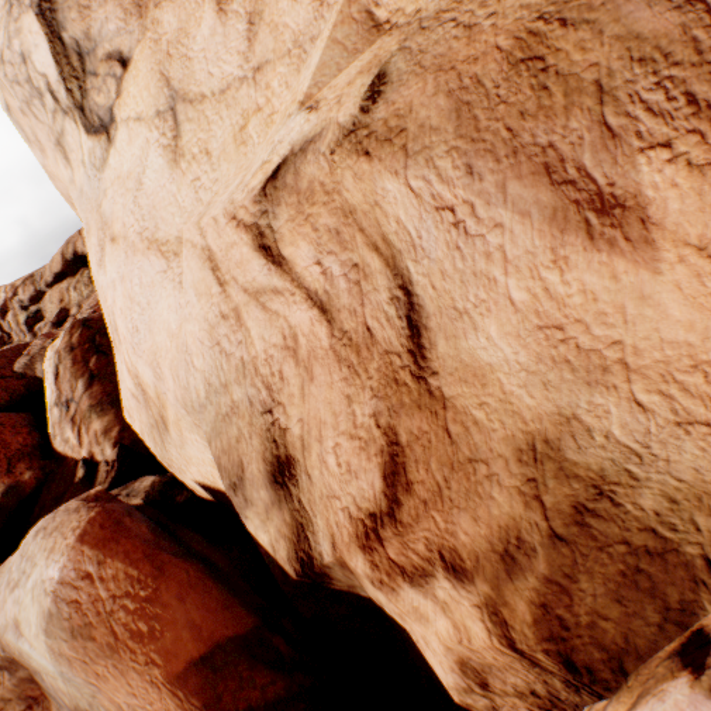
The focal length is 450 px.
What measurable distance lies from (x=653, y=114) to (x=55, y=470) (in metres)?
9.95

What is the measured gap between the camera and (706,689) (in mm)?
2044

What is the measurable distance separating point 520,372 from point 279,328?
1823 millimetres

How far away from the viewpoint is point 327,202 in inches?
127

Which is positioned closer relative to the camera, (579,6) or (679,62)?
(679,62)

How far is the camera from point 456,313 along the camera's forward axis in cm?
290

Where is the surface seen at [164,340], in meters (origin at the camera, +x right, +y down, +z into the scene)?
(-2.23, -0.18, 5.05)

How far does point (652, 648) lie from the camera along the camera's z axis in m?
2.74

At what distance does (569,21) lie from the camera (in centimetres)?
271

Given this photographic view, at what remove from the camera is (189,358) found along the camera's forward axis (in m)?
4.51

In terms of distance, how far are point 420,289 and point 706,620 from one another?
2390 millimetres

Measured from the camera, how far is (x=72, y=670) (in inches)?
151

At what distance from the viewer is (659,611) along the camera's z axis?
9.01 ft

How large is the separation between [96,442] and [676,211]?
9063 mm

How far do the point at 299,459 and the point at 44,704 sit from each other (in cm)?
441

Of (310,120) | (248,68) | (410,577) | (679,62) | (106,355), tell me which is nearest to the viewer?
(679,62)

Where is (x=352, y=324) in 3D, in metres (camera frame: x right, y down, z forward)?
(-0.03, -0.23, 3.28)

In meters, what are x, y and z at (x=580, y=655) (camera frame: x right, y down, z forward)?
(1.29, 1.74, 2.79)

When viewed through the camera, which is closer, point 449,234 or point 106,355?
point 449,234

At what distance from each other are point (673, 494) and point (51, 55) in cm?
967

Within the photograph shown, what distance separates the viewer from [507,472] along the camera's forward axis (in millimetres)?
2971

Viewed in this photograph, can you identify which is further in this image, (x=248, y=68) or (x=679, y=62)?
(x=248, y=68)

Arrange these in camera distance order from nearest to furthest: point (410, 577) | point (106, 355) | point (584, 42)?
point (584, 42)
point (410, 577)
point (106, 355)
